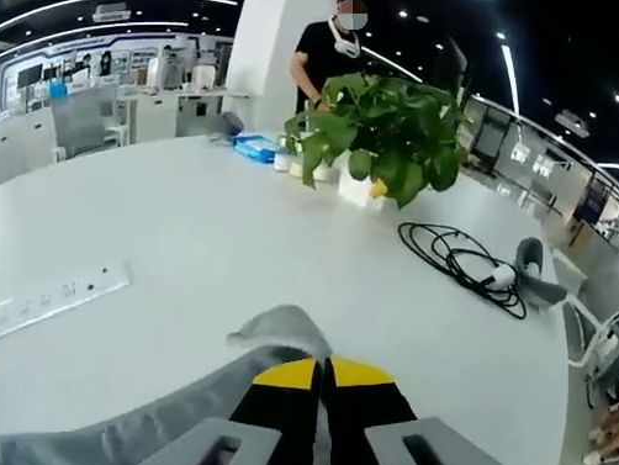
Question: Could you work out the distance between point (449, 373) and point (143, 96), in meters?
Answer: That's roughly 2.68 meters.

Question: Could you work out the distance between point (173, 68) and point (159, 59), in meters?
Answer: That's roughly 0.28 meters.

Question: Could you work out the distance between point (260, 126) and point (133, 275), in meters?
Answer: That's roughly 2.94 meters.

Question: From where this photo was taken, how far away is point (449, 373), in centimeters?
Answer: It's about 24 centimeters away.

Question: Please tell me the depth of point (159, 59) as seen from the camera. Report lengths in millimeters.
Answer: Depth: 2375 millimeters.

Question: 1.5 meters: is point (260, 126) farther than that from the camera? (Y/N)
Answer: Y.

